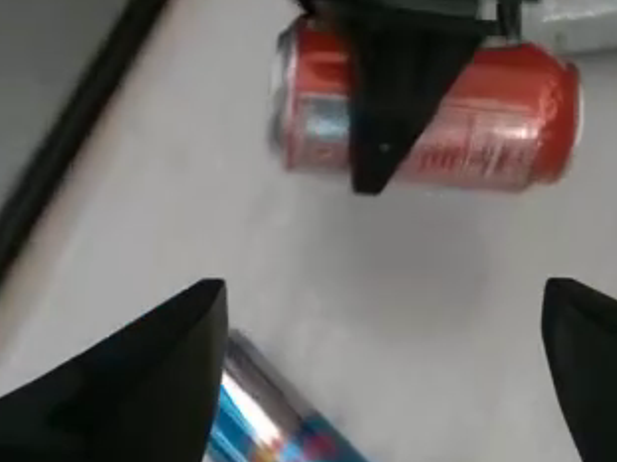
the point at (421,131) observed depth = 23 centimetres
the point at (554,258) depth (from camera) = 36 centimetres
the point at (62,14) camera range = 158 centimetres
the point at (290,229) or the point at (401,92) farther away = the point at (290,229)
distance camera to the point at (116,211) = 40 centimetres
